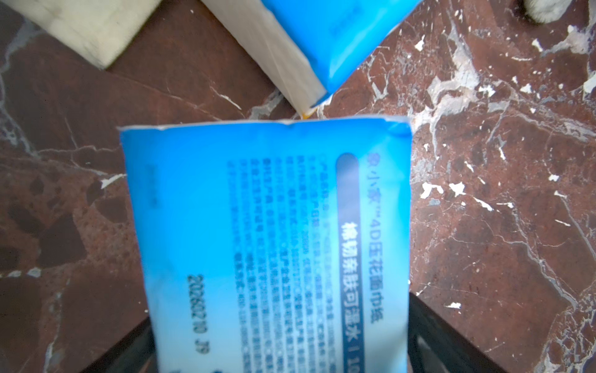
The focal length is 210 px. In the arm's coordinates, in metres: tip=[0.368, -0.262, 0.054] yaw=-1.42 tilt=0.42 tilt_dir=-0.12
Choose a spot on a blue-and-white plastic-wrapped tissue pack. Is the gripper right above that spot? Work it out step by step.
Blue-and-white plastic-wrapped tissue pack: pixel (272, 207)
Where the gripper would land: (297, 303)
Offset right in the picture ≈ -0.011 m
Offset up in the picture ≈ 0.046 m
Picture right, in the arm's axes = (cos(yaw), sin(yaw)) = (cos(-1.42), sin(-1.42)) = (0.150, -0.989)
Picture up, in the arm's axes = (-sin(yaw), cos(yaw)) = (0.989, 0.150)
Move = offset right * picture right + offset up * picture up = -0.011 * (0.150, -0.989) + 0.046 * (0.989, 0.150) = (0.044, 0.018) m
Target = tip + move = (0.368, -0.262) + (0.044, 0.018) = (0.412, -0.244) m
Distance to move = sqrt(0.044^2 + 0.018^2) = 0.048 m
Lined up (within 0.02 m)? 0.048 >= 0.02, so no
